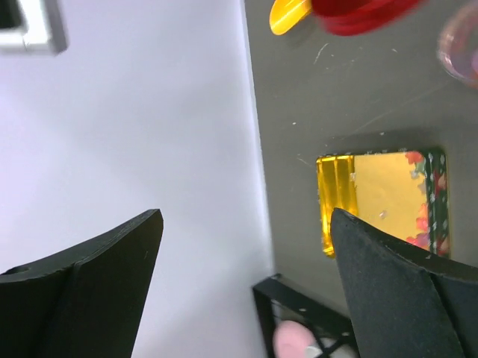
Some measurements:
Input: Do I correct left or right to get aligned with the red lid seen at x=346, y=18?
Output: Hmm, right.
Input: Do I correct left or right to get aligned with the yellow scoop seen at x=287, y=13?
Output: Hmm, right.
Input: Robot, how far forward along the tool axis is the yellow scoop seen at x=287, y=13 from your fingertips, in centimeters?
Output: Roughly 43.4 cm.
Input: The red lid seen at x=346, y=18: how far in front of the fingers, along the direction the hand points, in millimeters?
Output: It's 62 mm.
